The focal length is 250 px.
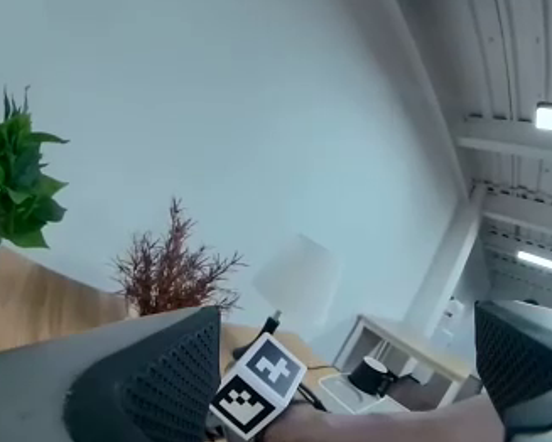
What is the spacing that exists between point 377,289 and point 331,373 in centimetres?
149.7

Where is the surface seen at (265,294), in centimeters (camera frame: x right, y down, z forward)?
(-2.6, 16.8, 59.9)

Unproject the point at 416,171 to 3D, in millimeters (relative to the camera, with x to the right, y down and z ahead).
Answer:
(1203, -409, 1954)

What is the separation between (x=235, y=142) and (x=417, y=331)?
107.92 inches

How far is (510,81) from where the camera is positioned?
4.192 feet

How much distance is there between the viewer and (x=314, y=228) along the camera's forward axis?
1.528 meters

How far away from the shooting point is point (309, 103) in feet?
4.041

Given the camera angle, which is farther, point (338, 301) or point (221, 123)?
point (338, 301)

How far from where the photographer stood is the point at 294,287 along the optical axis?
0.589 metres

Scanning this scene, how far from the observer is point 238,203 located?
124.0cm

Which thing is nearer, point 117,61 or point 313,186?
point 117,61

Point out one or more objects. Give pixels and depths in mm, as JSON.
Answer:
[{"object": "black cup", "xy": [373, 377], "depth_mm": 592}]

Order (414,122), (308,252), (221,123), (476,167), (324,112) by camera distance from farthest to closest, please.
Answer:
1. (476,167)
2. (414,122)
3. (324,112)
4. (221,123)
5. (308,252)

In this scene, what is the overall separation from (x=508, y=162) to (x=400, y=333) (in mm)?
2229

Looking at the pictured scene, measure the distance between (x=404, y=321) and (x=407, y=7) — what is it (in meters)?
3.165

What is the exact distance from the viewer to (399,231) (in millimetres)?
2069

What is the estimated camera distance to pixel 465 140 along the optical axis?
1972 mm

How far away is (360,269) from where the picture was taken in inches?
74.92
